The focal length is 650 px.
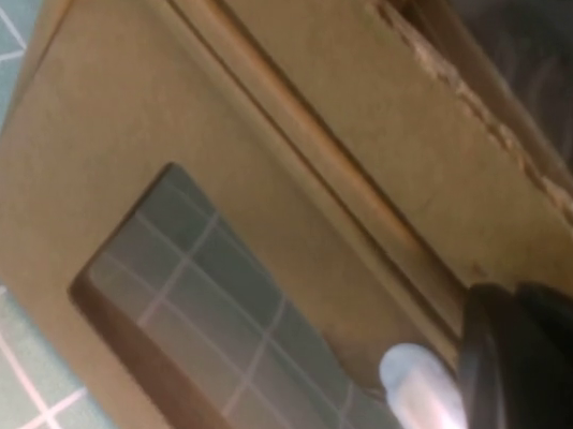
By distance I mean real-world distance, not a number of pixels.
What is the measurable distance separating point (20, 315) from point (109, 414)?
0.051 metres

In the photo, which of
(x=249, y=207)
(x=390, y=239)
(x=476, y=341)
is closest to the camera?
(x=476, y=341)

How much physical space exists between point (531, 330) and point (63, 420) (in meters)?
0.191

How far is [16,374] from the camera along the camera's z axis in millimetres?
231

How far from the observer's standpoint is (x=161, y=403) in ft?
0.689

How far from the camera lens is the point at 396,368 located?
0.138m

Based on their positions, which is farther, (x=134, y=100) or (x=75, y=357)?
(x=75, y=357)

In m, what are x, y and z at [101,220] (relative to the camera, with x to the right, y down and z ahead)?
(-0.054, 0.002, 0.186)

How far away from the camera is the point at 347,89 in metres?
0.122

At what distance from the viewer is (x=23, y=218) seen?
0.692 ft

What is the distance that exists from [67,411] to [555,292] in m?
0.185

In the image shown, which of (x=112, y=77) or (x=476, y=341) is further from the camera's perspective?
(x=112, y=77)

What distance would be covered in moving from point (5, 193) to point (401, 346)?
0.464ft

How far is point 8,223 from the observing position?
0.218 m

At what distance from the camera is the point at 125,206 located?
0.177m

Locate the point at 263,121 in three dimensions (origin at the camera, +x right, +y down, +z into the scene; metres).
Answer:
(-0.005, -0.019, 0.132)

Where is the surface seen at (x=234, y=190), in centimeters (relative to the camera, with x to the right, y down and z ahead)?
(-1.2, -0.6, 14.9)

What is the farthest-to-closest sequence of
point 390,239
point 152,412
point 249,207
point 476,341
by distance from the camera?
point 152,412, point 249,207, point 390,239, point 476,341

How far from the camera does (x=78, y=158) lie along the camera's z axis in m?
0.180

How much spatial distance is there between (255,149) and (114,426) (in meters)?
0.147

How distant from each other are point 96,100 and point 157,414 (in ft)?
0.342

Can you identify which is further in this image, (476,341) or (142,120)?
(142,120)

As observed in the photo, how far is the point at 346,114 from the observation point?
0.124 m
